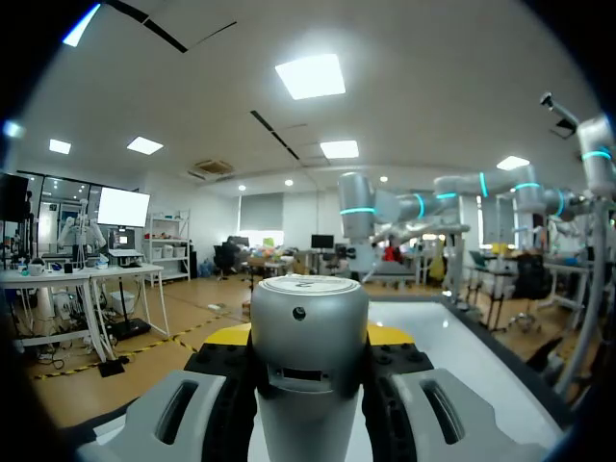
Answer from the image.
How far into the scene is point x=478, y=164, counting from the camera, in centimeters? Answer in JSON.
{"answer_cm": 295.9}
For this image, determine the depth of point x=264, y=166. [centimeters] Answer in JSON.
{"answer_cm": 411.2}
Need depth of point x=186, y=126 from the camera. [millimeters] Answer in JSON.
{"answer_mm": 2211}
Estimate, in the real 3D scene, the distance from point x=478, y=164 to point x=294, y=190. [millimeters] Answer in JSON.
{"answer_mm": 4554}
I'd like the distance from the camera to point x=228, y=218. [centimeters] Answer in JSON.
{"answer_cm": 553.5}
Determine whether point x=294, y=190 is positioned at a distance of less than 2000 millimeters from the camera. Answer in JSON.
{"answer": false}
